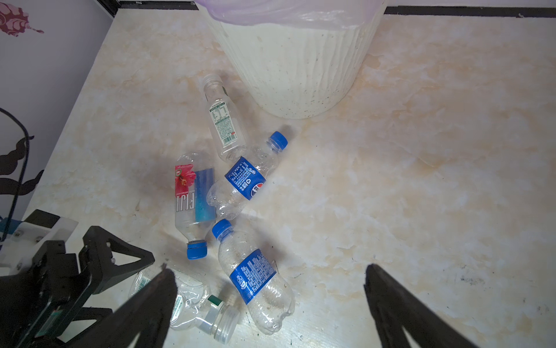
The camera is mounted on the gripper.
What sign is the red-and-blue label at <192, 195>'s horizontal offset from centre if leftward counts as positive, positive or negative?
positive
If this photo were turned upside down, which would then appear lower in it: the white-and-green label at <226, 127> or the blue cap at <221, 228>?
the white-and-green label
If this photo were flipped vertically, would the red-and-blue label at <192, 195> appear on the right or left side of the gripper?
left
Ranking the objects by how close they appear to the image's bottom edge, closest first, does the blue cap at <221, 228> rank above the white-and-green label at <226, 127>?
yes
